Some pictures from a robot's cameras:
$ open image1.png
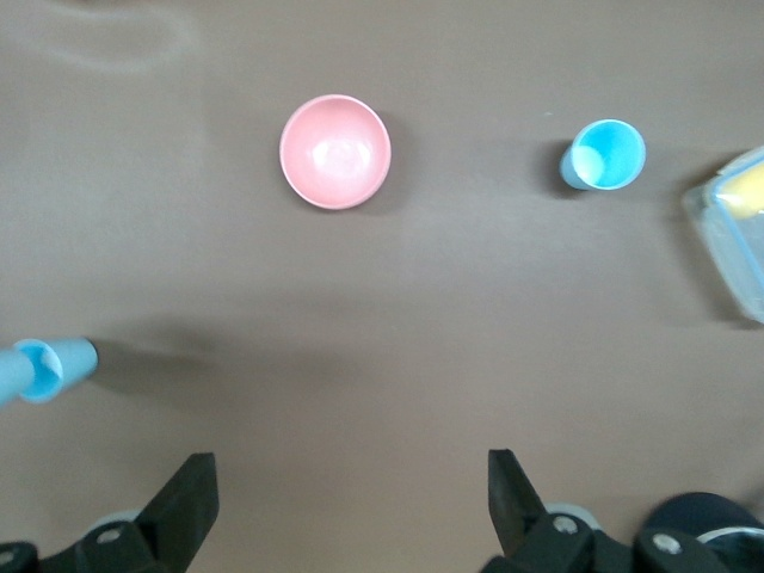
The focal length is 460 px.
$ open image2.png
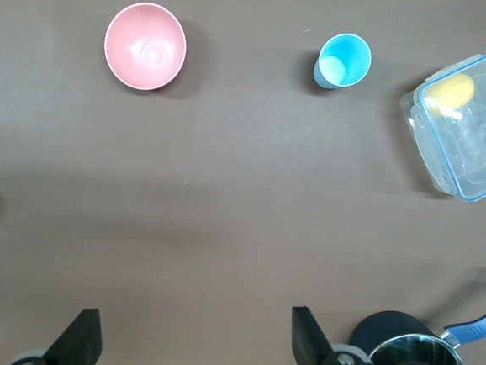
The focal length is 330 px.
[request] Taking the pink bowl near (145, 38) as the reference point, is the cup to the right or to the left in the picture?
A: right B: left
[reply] A
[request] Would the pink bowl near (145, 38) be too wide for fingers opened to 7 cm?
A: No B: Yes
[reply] B
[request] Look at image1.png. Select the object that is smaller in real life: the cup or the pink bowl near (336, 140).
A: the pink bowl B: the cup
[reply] B
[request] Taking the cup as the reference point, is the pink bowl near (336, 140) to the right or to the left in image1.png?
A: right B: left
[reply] B
